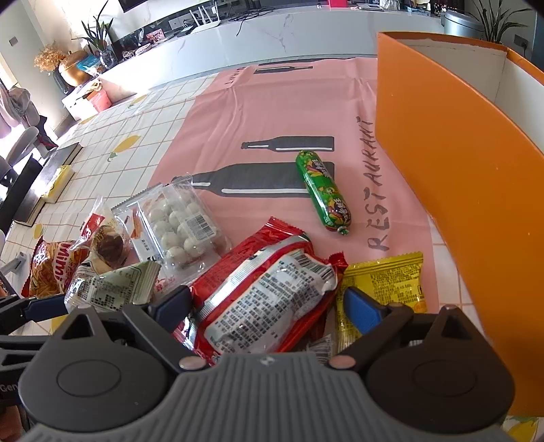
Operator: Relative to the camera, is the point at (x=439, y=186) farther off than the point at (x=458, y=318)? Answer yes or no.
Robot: Yes
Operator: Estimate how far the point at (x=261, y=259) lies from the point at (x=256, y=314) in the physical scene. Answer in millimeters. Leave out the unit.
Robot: 36
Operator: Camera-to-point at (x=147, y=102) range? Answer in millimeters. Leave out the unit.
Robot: 419
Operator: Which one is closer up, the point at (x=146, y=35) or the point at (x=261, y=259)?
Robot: point at (x=261, y=259)
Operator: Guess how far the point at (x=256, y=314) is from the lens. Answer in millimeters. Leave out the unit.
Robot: 124
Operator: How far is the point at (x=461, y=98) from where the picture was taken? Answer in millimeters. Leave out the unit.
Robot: 97
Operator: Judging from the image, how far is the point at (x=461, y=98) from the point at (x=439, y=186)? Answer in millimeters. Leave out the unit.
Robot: 72
